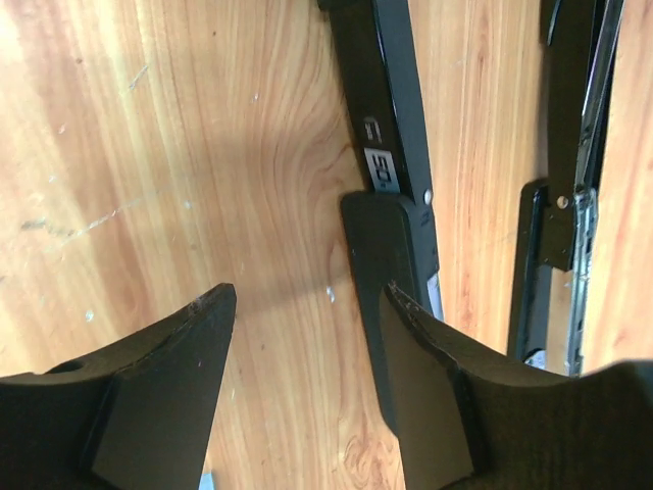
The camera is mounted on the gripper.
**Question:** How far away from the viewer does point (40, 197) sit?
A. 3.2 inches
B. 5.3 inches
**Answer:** B

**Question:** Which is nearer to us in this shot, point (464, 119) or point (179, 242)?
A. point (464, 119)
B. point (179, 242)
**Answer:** B

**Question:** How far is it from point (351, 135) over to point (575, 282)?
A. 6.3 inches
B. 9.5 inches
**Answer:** A

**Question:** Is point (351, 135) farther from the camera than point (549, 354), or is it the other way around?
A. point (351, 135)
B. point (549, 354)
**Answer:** B

